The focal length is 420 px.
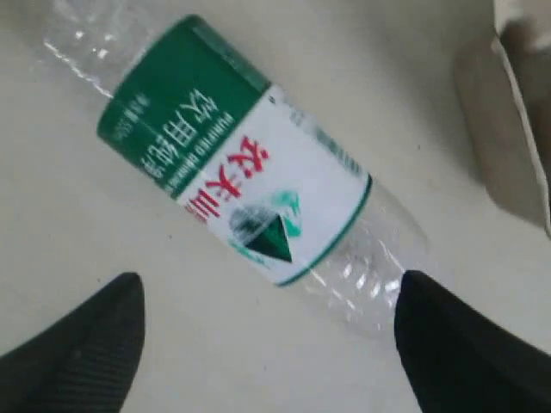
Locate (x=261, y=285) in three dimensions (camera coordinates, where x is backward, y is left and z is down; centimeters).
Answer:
(-22.1, 0.7, 5.0)

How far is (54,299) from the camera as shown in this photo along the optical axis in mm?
212

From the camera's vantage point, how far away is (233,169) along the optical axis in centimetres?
14.9

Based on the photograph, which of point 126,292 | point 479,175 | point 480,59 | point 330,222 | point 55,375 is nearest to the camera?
point 55,375

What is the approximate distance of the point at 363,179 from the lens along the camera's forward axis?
0.165m

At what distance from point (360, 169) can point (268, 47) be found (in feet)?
0.262

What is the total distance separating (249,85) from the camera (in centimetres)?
15.4

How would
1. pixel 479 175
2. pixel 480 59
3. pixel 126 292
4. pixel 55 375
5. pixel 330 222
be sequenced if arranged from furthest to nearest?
pixel 479 175 → pixel 480 59 → pixel 330 222 → pixel 126 292 → pixel 55 375

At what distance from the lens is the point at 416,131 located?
8.56 inches

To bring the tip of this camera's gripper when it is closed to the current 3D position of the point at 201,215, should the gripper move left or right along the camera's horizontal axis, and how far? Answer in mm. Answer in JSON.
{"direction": "left", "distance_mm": 27}

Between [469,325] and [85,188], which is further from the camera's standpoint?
[85,188]

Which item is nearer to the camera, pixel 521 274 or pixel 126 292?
pixel 126 292

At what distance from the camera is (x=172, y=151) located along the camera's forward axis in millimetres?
150

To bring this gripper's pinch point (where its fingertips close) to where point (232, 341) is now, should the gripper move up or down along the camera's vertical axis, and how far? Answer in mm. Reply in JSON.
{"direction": "down", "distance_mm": 48}

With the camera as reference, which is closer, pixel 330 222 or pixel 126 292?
pixel 126 292

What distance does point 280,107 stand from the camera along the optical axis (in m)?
0.158

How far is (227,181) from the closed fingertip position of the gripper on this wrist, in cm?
4.9

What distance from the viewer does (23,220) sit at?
0.206m

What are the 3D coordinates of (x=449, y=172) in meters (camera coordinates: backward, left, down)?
(-0.222, -0.091, -0.009)

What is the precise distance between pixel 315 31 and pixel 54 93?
127 mm

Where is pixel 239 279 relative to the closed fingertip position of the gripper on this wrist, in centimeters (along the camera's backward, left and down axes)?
(-9.9, 1.7, 1.5)

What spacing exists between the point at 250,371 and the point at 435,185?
0.138 metres

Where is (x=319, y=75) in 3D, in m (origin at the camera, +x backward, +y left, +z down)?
(-0.210, -0.023, -0.056)

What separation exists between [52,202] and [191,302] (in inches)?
3.29

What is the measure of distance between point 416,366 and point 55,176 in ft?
0.584

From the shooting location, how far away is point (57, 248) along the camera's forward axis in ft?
0.685

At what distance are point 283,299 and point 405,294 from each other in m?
0.116
